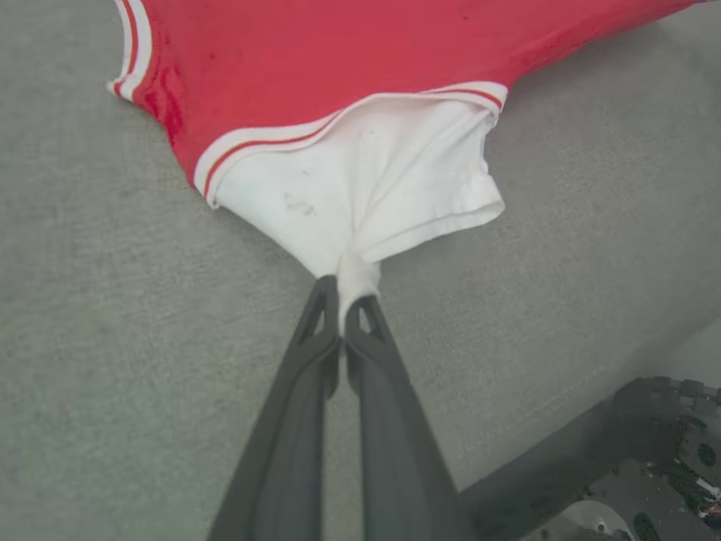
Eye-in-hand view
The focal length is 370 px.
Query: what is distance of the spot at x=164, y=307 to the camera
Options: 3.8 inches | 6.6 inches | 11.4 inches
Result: 6.6 inches
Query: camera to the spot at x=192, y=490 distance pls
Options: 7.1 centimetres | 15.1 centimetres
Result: 15.1 centimetres
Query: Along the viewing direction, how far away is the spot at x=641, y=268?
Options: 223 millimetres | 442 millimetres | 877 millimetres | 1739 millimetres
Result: 223 millimetres
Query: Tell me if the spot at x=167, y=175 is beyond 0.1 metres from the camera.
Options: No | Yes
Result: Yes
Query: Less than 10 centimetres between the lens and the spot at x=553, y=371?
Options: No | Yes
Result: No
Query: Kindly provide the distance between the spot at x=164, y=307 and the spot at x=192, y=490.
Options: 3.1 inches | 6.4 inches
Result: 3.1 inches
